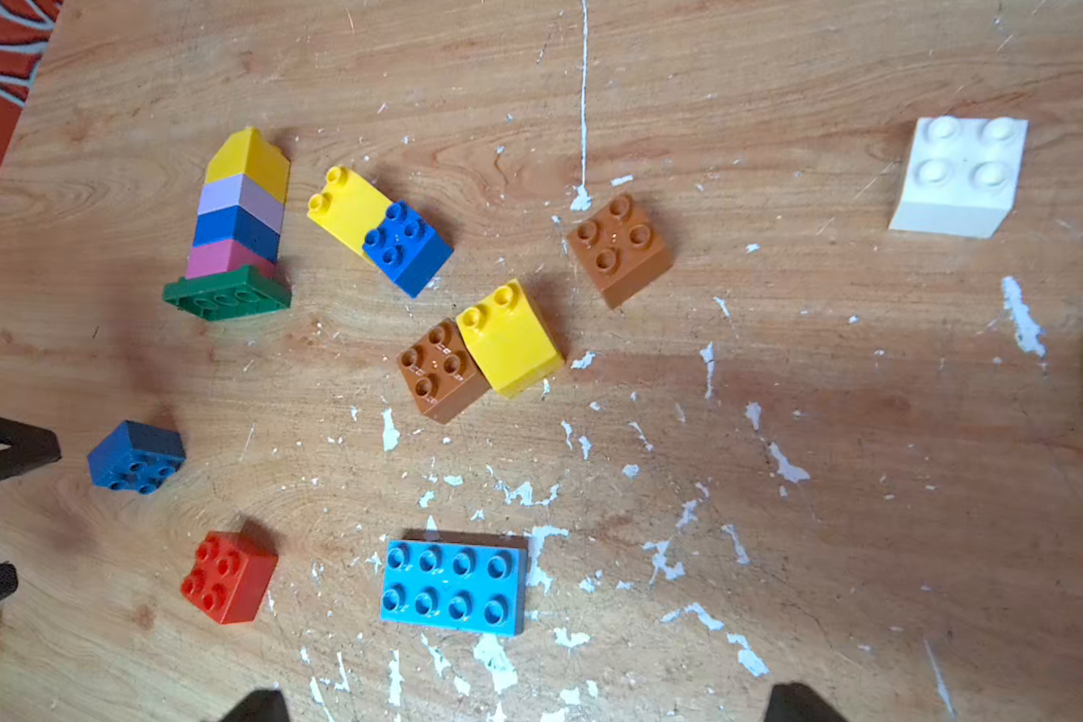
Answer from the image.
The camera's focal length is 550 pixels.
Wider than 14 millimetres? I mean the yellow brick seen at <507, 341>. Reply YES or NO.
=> YES.
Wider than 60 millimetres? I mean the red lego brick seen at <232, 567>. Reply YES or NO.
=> NO.
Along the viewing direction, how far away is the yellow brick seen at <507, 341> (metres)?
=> ~0.23 metres.
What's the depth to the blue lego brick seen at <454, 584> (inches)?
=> ~9 inches.
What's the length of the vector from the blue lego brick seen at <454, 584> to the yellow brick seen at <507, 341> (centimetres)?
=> ~10 centimetres.
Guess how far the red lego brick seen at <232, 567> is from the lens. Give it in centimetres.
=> ~26 centimetres.
